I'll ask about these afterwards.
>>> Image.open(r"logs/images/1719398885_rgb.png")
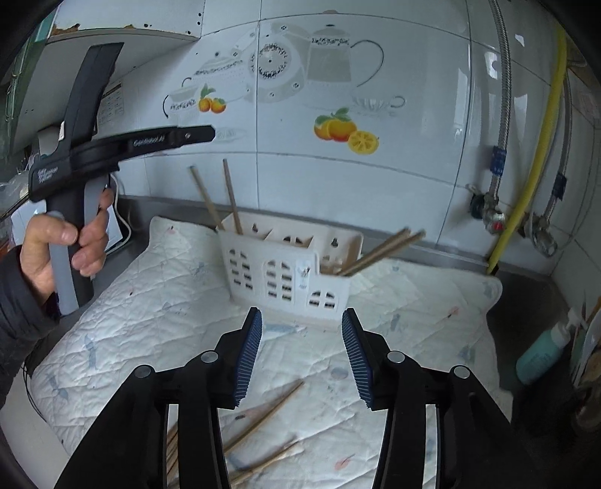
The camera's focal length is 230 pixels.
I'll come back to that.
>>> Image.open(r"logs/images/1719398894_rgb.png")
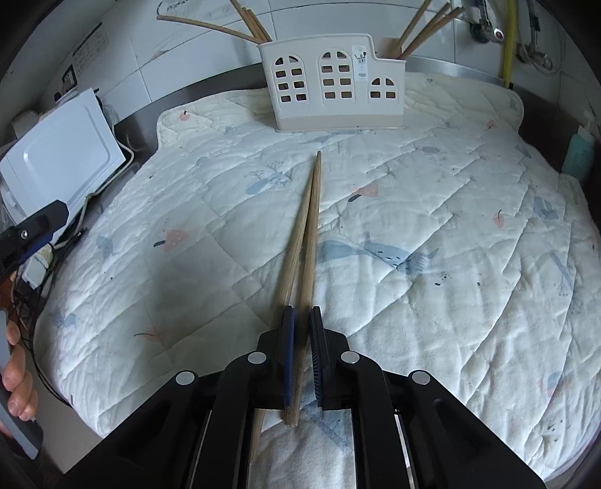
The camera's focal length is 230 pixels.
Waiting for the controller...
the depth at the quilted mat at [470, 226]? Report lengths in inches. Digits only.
5.8
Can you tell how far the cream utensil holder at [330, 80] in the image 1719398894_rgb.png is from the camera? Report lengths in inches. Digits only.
9.3
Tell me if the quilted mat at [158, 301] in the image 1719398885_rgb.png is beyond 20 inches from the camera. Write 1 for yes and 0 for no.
0
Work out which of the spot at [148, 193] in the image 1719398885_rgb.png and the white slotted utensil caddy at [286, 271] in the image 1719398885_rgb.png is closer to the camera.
white slotted utensil caddy at [286, 271] in the image 1719398885_rgb.png
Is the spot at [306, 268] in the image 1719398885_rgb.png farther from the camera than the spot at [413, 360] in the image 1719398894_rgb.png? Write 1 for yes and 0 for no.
1
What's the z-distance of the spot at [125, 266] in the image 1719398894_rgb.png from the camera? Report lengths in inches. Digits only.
7.1
